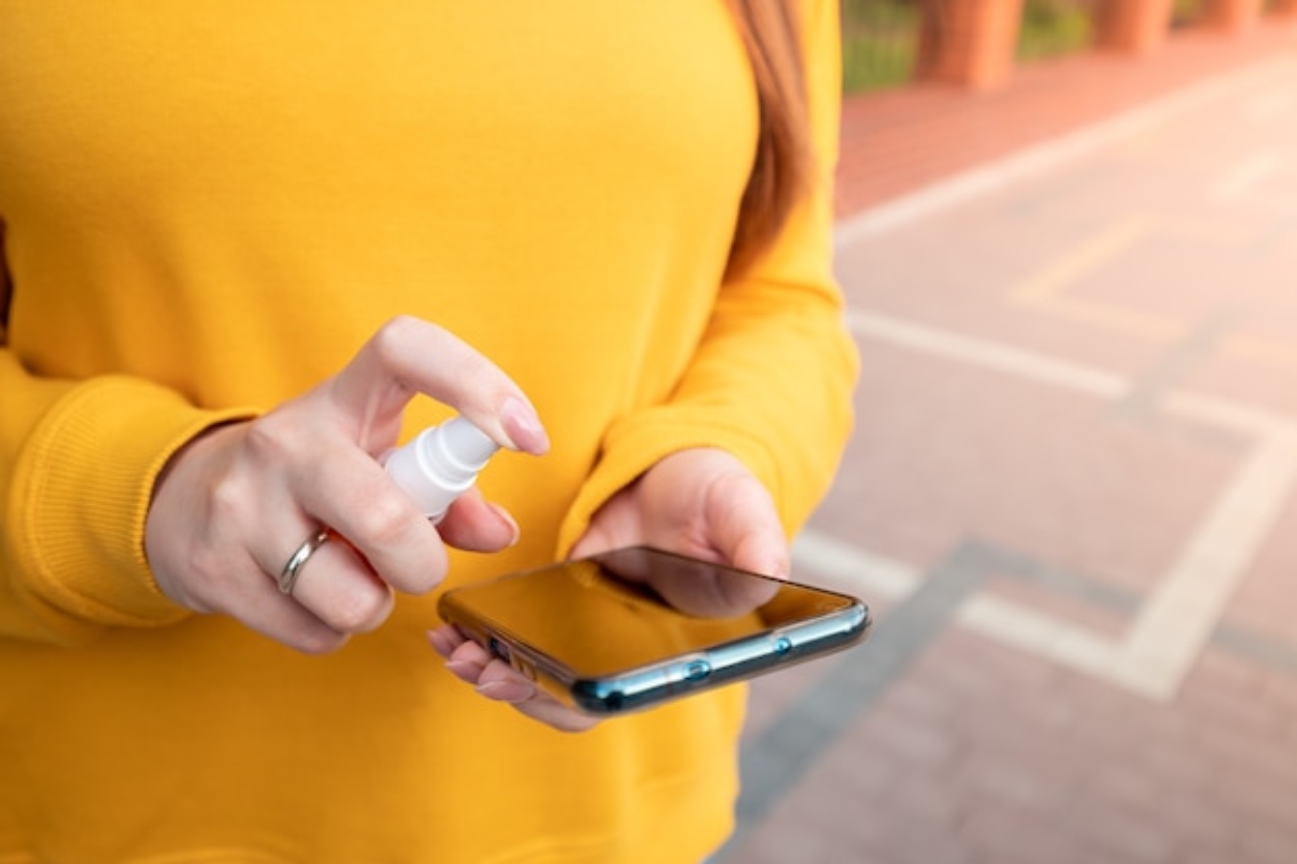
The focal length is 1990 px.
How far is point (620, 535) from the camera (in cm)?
57.5
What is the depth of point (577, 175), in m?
0.54
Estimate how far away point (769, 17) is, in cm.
58.3
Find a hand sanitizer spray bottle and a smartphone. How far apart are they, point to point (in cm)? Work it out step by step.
Hand sanitizer spray bottle: pixel (440, 465), depth ≈ 46.7 cm
Smartphone: pixel (649, 626), depth ≈ 52.8 cm
Offset in the image plane ≈ 6.6 cm
Depth offset = 52.8 - 46.7 = 6.1 cm
Distance = √(offset in the image plane² + depth offset²) = √(6.6² + 6.1²) = 9.0 cm
